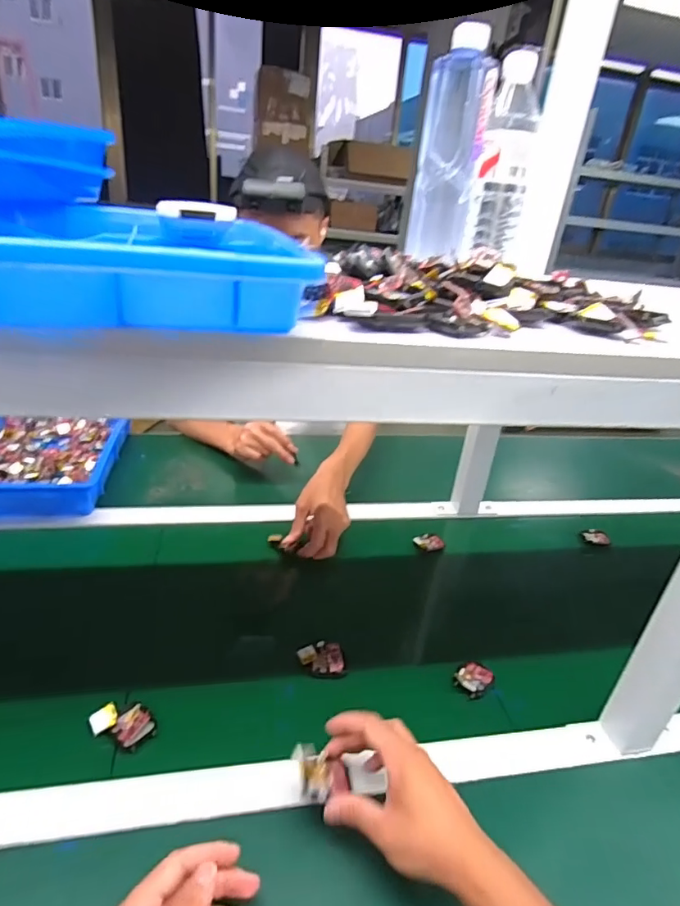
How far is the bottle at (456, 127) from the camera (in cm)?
54.7
